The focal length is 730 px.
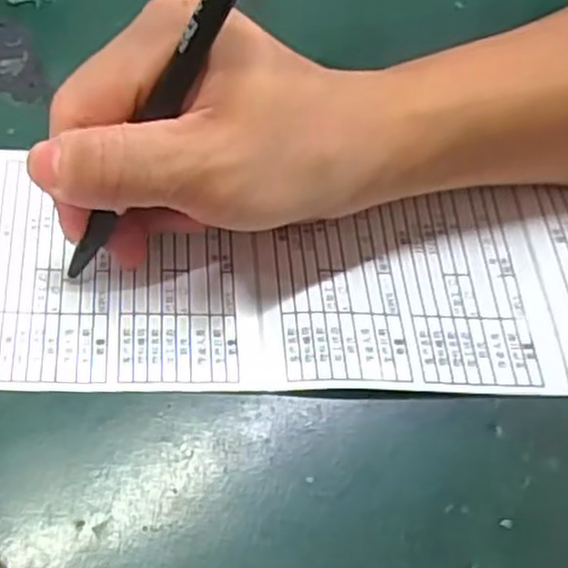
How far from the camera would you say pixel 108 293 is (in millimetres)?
251

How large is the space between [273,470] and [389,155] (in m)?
0.106

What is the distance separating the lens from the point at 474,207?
0.297 metres

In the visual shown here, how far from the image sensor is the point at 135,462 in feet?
0.727

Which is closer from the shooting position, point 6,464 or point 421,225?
point 6,464

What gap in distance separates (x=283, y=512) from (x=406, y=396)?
0.057 meters

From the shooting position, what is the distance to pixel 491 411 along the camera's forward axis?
253 millimetres

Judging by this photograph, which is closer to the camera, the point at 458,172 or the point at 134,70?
the point at 134,70

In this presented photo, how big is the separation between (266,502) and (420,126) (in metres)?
0.128

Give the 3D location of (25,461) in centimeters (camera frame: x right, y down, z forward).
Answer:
(-8.1, 5.6, 21.4)

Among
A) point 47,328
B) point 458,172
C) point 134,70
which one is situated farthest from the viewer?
point 458,172

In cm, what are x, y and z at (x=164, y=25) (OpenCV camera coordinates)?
(-3.5, -7.2, 21.0)

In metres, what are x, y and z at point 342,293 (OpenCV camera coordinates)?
(0.019, 0.004, 0.266)

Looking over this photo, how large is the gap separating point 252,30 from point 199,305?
0.296 ft

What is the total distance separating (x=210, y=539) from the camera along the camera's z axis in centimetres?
21.4

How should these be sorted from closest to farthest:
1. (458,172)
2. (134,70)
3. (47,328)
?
1. (134,70)
2. (47,328)
3. (458,172)

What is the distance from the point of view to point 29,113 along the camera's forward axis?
0.940 feet

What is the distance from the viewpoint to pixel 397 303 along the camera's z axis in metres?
0.269

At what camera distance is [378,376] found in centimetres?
24.9

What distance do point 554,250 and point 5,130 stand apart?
0.699 ft

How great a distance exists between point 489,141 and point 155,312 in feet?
0.403

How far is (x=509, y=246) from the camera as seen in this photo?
292 mm

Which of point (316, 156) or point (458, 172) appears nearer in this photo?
point (316, 156)
